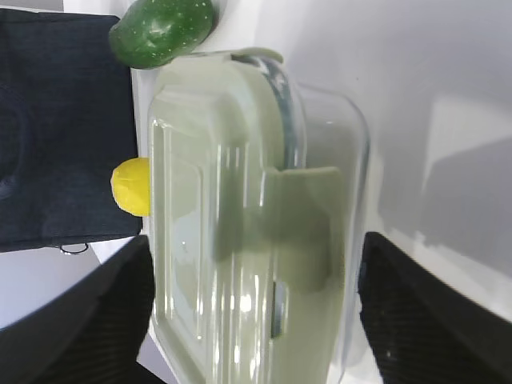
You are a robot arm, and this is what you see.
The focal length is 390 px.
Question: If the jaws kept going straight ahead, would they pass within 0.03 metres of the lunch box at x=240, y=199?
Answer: Yes.

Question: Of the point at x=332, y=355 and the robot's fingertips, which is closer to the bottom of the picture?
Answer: The point at x=332, y=355.

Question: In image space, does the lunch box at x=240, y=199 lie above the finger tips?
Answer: Yes.

